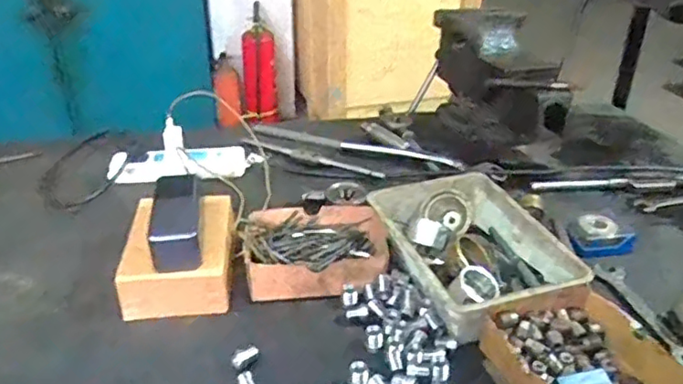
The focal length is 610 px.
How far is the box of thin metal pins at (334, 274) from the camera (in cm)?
75.4
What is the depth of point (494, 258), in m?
0.719
